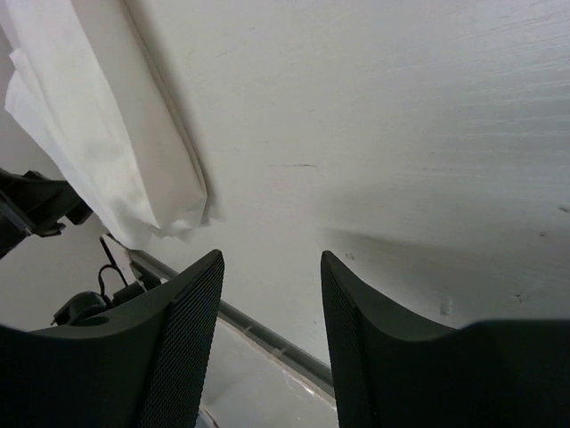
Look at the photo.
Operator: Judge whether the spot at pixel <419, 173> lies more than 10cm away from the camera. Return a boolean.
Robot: True
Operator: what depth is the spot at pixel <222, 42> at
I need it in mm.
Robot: 179mm
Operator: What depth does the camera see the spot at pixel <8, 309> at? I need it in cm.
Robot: 78.0cm
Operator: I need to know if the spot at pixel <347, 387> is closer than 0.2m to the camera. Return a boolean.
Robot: True
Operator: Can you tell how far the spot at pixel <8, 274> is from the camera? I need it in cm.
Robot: 76.8cm
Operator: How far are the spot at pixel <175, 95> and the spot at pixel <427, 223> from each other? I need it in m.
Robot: 0.193m
